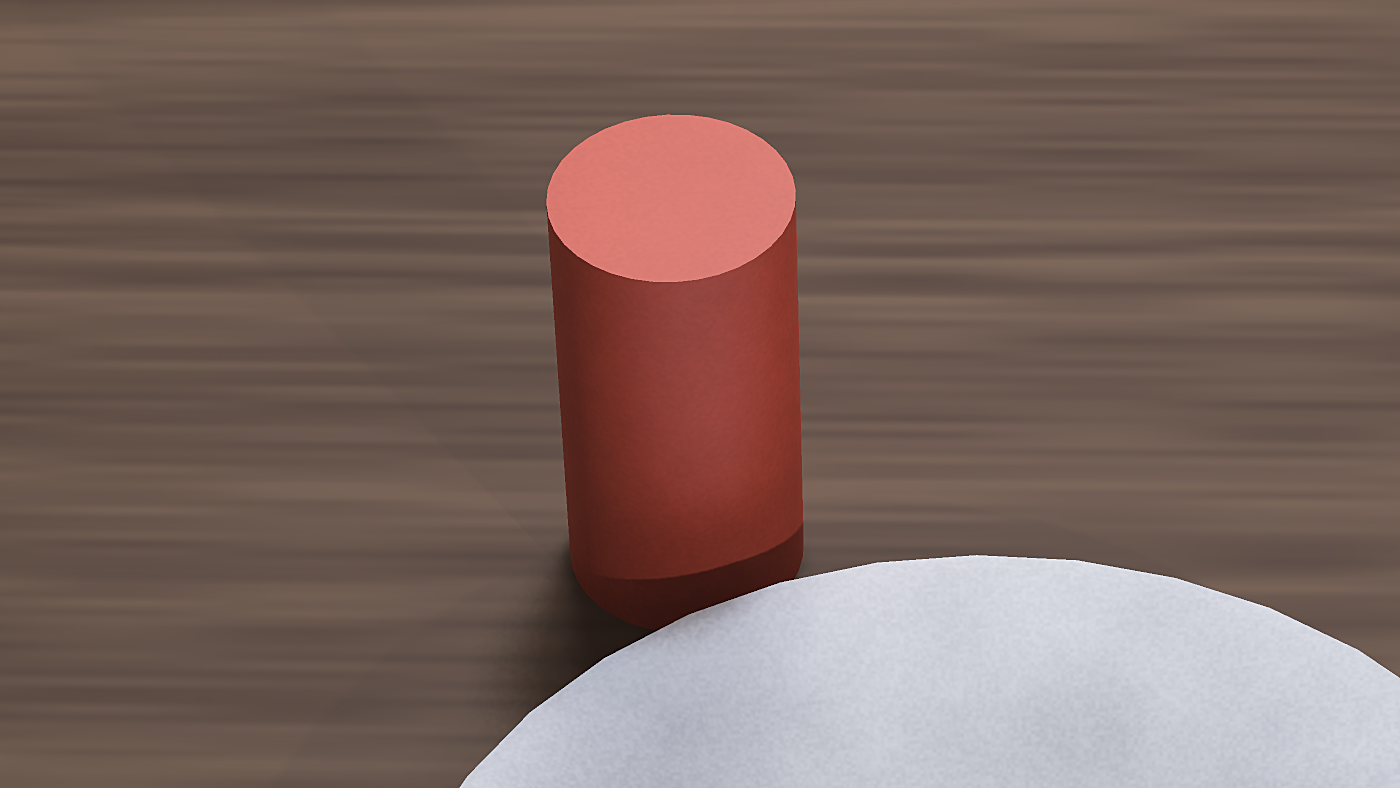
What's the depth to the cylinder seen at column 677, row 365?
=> About 667 millimeters.
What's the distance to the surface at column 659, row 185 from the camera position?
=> Its depth is about 670 millimeters.
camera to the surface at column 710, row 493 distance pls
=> It's 684 millimeters away.
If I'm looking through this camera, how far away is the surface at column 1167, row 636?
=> The depth is 677 millimeters.
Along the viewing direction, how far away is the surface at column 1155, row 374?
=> Its depth is about 735 millimeters.
